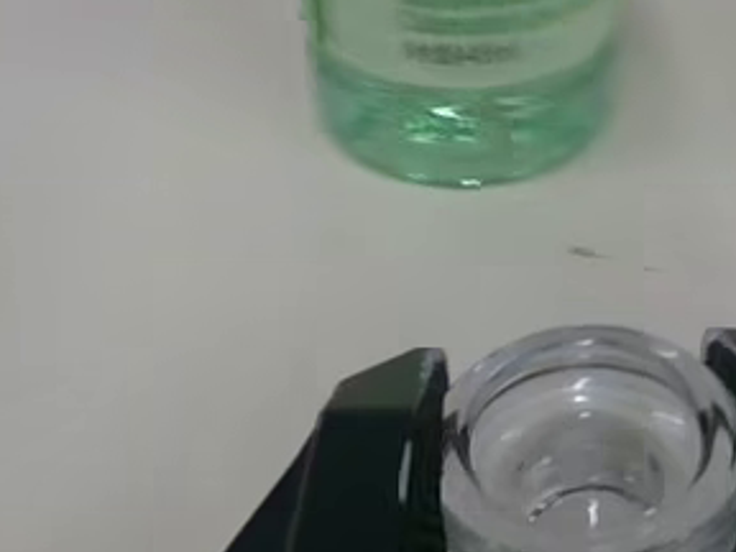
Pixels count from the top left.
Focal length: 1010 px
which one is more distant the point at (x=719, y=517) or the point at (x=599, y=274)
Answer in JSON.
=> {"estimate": "point at (x=599, y=274)"}
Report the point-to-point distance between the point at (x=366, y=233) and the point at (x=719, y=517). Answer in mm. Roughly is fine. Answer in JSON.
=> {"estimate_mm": 116}
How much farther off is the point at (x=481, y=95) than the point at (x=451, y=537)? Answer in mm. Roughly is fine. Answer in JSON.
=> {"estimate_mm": 100}
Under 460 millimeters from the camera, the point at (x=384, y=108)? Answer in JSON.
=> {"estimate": true}
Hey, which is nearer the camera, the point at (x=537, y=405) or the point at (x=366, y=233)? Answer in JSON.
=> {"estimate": "point at (x=537, y=405)"}
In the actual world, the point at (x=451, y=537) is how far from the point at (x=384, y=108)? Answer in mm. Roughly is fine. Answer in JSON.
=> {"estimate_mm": 121}
